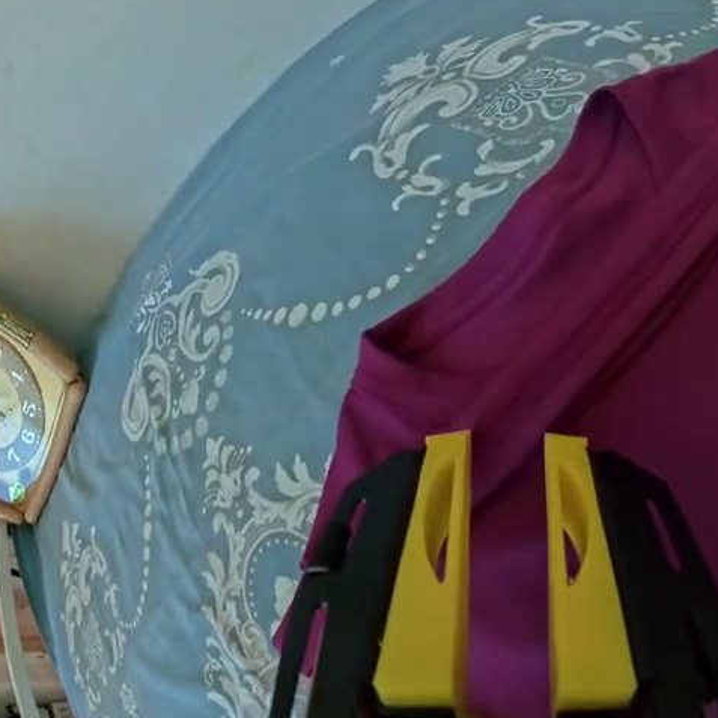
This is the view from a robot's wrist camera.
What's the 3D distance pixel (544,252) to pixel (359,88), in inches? 15.7 in
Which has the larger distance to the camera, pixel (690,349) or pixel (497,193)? pixel (497,193)
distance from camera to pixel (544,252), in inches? 9.3 in
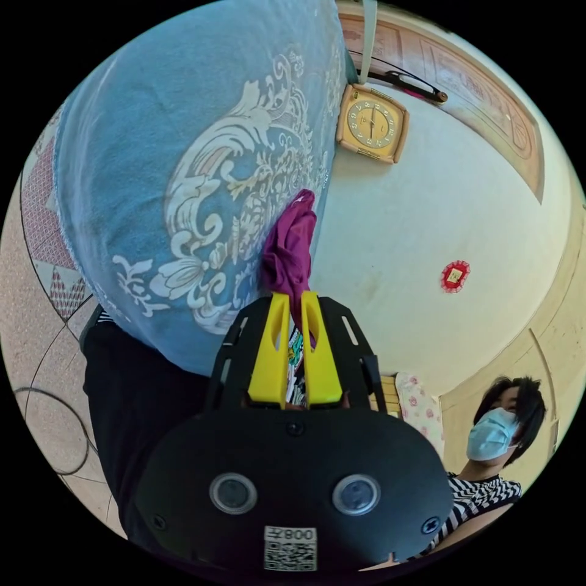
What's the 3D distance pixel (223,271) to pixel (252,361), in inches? 4.2 in
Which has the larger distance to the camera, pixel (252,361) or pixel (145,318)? pixel (145,318)
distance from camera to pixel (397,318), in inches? 57.6 in
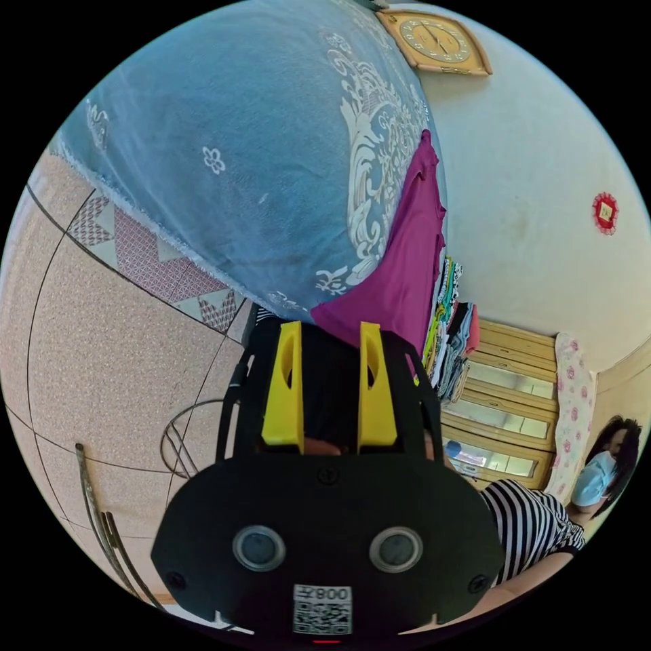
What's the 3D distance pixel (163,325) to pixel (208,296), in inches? 7.2 in
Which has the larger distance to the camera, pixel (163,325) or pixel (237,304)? pixel (237,304)
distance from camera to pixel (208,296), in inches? 22.6 in
